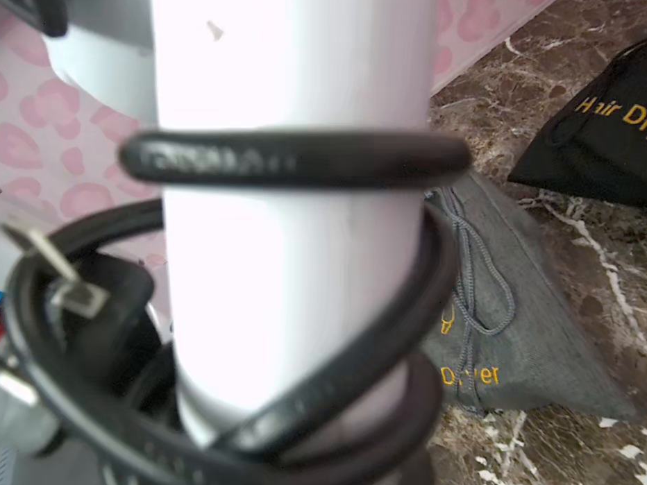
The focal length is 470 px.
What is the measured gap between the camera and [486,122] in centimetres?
56.1

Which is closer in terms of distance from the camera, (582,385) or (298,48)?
(298,48)

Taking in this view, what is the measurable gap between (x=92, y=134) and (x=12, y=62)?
112 millimetres

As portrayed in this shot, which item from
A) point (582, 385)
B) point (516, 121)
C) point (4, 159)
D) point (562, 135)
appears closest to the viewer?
point (582, 385)

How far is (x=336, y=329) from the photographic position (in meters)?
0.049

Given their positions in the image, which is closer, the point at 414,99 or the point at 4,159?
the point at 414,99

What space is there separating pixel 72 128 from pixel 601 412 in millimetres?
620

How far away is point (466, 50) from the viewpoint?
714 mm

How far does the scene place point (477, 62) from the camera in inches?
24.99

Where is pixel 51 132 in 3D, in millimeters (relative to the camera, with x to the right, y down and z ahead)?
(-351, -130, 580)

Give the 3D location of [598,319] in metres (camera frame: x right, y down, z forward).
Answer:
(0.205, 0.056, 0.370)

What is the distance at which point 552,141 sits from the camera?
16.17 inches

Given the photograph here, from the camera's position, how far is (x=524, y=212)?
0.368 metres

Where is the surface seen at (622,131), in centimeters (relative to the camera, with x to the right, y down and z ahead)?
(21.7, -7.4, 37.4)

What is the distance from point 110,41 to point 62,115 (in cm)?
58.6

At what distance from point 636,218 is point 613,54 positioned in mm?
206

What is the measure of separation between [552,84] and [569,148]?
0.177 m

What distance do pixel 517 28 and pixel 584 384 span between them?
47.5 centimetres

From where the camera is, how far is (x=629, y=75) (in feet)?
1.287

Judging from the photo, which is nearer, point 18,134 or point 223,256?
point 223,256

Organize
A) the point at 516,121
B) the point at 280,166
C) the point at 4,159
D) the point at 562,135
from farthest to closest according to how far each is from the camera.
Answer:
the point at 4,159, the point at 516,121, the point at 562,135, the point at 280,166

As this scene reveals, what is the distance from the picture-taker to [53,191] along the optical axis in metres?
0.617

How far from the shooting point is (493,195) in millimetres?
369
